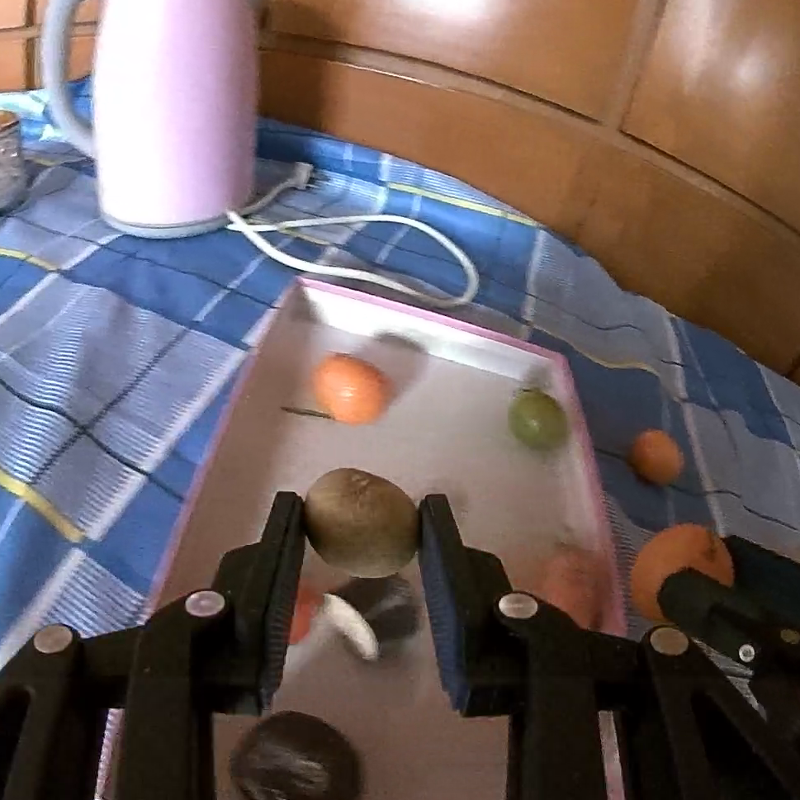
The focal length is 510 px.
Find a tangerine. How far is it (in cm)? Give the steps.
Position in the image: (351, 387)
Edges: (312, 370), (385, 409)
Span in the image = √((385 − 312)² + (409 − 370)²) = 83 px
True span ≈ 4.3 cm
Distance from the camera = focal length × true span ÷ span in the image = 510 × 4.3 ÷ 83 = 26.4 cm
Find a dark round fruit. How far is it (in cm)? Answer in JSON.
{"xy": [295, 767], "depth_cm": 12.5}
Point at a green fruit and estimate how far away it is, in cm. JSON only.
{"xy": [538, 420], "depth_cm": 28.1}
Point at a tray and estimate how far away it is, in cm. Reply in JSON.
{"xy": [586, 460], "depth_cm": 25.8}
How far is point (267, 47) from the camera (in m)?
0.47
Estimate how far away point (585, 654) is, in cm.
6.4
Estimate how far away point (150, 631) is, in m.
0.07
